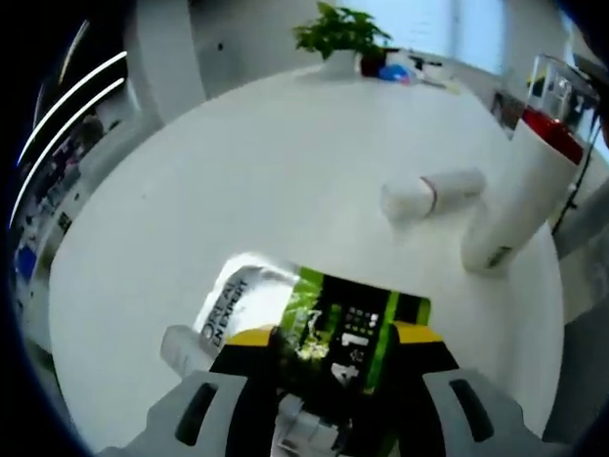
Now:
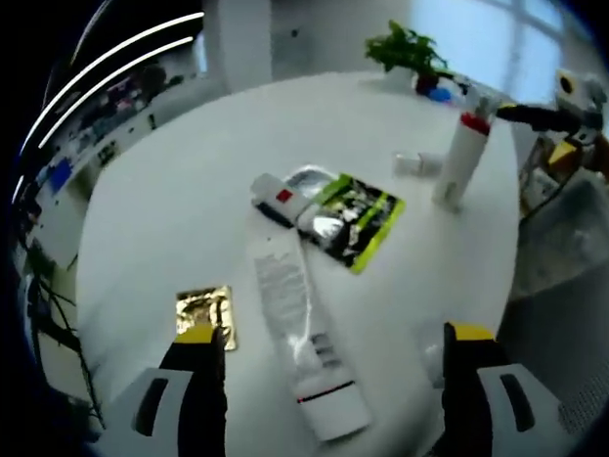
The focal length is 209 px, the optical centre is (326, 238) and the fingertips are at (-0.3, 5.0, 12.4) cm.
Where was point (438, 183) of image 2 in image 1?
[471, 236]
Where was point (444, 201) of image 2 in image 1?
[487, 269]
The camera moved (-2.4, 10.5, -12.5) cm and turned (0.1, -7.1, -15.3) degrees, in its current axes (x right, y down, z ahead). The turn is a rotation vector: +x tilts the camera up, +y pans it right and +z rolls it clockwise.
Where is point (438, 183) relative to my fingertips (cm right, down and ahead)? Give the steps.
Same point in image 1: (471, 236)
Lens distortion: too large to triangulate
Depth by eye ~ 23.3 cm
Right of the camera ~ 14.3 cm
Down from the camera ~ -7.0 cm
Offset = (right, down, depth) - fingertips = (14.3, -7.0, 23.3) - (-0.3, 5.0, 12.4) = (14.6, -12.0, 10.9) cm
Would closing now pinch that exact spot? no
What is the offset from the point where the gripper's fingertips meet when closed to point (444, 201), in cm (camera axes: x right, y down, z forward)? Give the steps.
Same point in image 1: (487, 269)
Lens distortion: too large to triangulate
Depth by eye ~ 23.4 cm
Right of the camera ~ 15.0 cm
Down from the camera ~ -4.8 cm
Offset = (right, down, depth) - fingertips = (15.0, -4.8, 23.4) - (-0.3, 5.0, 12.4) = (15.3, -9.8, 11.0) cm
Would closing now pinch that exact spot? no
